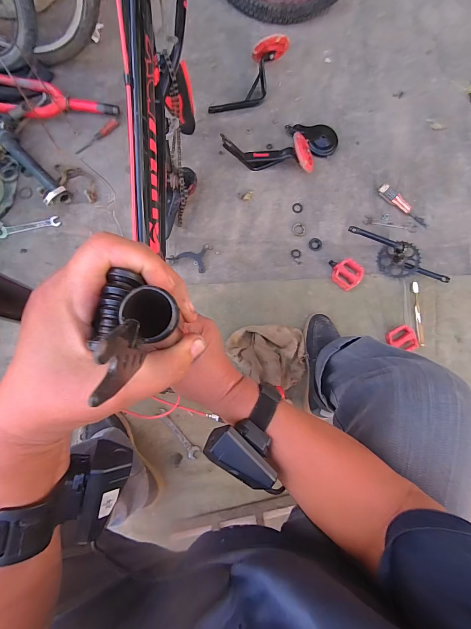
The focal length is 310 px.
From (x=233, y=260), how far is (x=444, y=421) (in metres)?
0.620

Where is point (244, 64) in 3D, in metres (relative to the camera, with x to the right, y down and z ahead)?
(0.028, -0.758, 0.898)

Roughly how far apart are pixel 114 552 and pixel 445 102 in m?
1.372

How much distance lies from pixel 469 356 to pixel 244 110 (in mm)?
953

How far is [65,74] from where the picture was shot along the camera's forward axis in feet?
2.616

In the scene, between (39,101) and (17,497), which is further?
(39,101)

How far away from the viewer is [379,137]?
0.896m

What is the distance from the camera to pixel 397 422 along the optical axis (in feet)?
1.130

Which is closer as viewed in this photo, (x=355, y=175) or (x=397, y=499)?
(x=397, y=499)

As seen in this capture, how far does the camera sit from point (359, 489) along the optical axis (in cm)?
28.0

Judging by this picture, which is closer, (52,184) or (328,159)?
(52,184)

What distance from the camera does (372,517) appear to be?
10.78 inches

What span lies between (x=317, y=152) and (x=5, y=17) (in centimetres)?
87.2

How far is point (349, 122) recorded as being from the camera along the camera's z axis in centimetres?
89.5

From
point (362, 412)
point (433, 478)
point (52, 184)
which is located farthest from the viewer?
point (52, 184)

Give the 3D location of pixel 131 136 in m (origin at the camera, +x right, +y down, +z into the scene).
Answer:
(-0.133, -0.228, 0.382)

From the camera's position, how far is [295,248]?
855mm

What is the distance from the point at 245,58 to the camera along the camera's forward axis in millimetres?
896

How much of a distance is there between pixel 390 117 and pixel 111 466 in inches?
44.67

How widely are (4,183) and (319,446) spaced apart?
95.6 cm

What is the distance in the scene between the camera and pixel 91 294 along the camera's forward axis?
6.31 inches

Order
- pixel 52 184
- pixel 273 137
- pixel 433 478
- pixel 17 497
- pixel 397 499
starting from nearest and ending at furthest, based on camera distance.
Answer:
pixel 17 497, pixel 397 499, pixel 433 478, pixel 52 184, pixel 273 137

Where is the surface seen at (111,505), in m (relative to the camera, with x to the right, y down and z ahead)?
(-0.096, 0.146, 0.242)
